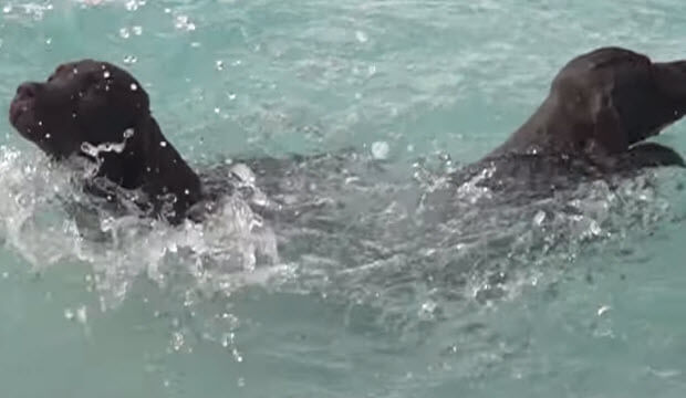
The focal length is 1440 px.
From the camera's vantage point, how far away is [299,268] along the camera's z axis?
16.5 ft

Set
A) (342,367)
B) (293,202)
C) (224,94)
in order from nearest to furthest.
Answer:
(342,367) → (293,202) → (224,94)

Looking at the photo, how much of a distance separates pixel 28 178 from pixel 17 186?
10cm

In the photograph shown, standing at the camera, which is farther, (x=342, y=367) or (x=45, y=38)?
(x=45, y=38)

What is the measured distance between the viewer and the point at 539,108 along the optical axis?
570 centimetres

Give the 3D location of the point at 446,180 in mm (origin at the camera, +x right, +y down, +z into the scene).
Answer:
(400, -71, 5559)

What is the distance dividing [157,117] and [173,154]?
1.49 metres

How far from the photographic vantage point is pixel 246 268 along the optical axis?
16.3ft

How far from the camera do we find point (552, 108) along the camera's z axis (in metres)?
5.54

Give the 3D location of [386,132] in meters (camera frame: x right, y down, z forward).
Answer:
(0.20, -0.30, 6.47)

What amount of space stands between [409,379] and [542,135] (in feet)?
4.75

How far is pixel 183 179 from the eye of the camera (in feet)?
16.5

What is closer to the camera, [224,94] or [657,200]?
[657,200]

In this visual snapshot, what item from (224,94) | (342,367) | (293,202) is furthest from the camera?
(224,94)

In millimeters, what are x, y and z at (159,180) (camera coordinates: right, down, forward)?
(-630, -63, 4945)

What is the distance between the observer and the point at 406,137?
642 cm

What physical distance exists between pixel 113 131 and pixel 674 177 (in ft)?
7.41

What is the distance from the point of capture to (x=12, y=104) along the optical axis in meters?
4.71

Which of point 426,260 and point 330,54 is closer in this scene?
point 426,260

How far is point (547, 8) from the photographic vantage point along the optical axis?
7973mm

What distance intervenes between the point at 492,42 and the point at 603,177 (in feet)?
7.21

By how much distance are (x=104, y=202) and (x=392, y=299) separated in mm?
1033

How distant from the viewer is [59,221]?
5.04 m
